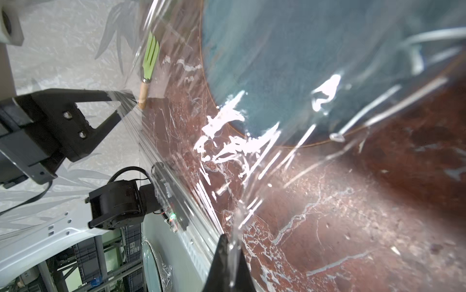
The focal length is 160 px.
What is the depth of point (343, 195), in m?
0.129
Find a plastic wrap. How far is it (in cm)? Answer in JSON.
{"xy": [279, 81], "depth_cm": 15.9}
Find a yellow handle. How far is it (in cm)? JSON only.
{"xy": [144, 85], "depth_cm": 44.7}
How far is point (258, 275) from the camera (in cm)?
21.0
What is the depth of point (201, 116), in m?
0.274
